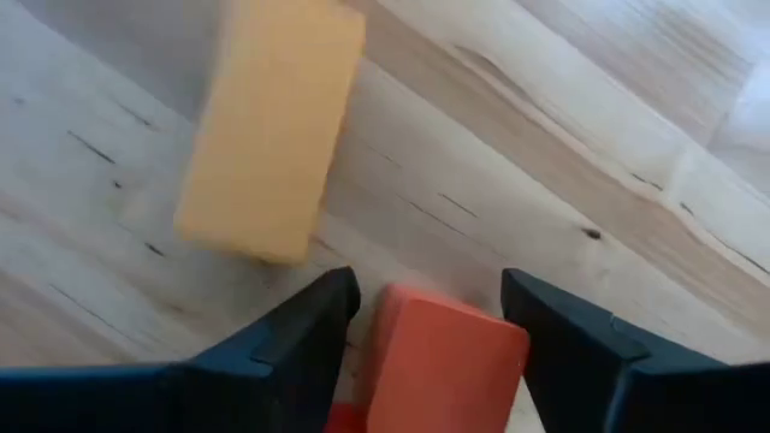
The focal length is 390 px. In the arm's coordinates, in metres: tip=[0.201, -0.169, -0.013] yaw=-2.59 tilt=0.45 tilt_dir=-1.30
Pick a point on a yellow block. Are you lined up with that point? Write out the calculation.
Yellow block: at (271, 132)
Spot straight below the gripper: (430, 283)
Error right in the image ≈ -0.040 m
Error up in the image ≈ 0.035 m
Image right, in the arm's axes = (cos(yaw), sin(yaw)) = (cos(-2.59), sin(-2.59)) = (-0.852, -0.524)
Image up, in the arm's axes = (-sin(yaw), cos(yaw)) = (0.524, -0.852)
Move = error right · image right + error up · image up = -0.040 · (-0.852, -0.524) + 0.035 · (0.524, -0.852) = (0.052, -0.009) m
New position = tip + move = (0.201, -0.169) + (0.052, -0.009) = (0.253, -0.178) m
Length of the move = √(0.052² + (-0.009)²) = 0.053 m
Lined up (within 0.02 m)? 0.053 ≥ 0.02, so no
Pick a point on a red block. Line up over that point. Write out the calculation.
Red block: at (439, 360)
Spot straight below the gripper: (430, 283)
Error right in the image ≈ -0.005 m, ignoring height (the point only appears right of the landing spot because of the viewpoint)
Error up in the image ≈ -0.013 m
Image right, in the arm's axes = (cos(yaw), sin(yaw)) = (cos(-2.59), sin(-2.59)) = (-0.852, -0.524)
Image up, in the arm's axes = (-sin(yaw), cos(yaw)) = (0.524, -0.852)
Move = error right · image right + error up · image up = -0.005 · (-0.852, -0.524) + (-0.013) · (0.524, -0.852) = (-0.003, 0.014) m
New position = tip + move = (0.201, -0.169) + (-0.003, 0.014) = (0.198, -0.155) m
Length of the move = √((-0.003)² + 0.014²) = 0.014 m
Lined up already (within 0.02 m)? 0.014 < 0.02, so yes
